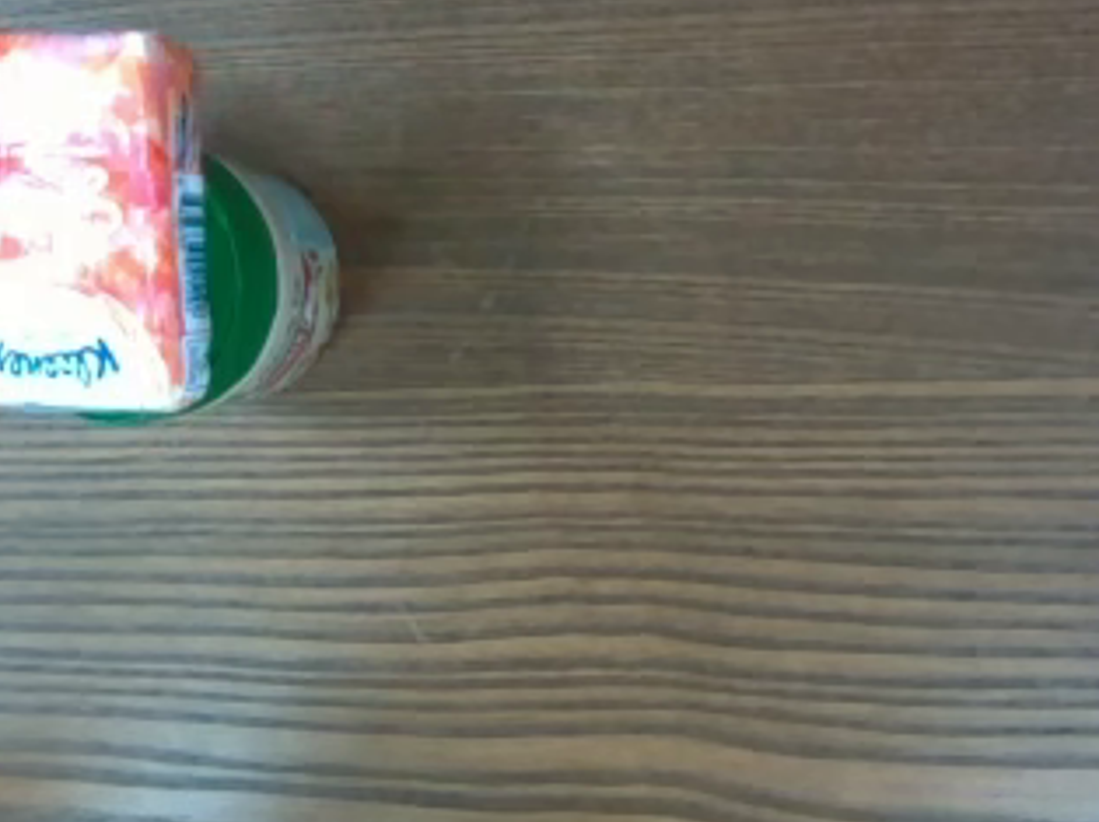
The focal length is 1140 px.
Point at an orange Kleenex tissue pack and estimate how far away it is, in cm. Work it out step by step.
Pixel: (54, 110)
Opposite edges: (56, 37), (73, 408)
Apparent size = sqrt((73 - 56)**2 + (408 - 37)**2) = 371 px
Real size ~ 7.2 cm
Depth = focal length * real size / apparent size = 1140 * 7.2 / 371 = 22.1 cm
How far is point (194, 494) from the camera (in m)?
0.350
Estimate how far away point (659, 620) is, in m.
0.326
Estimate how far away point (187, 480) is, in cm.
34.9
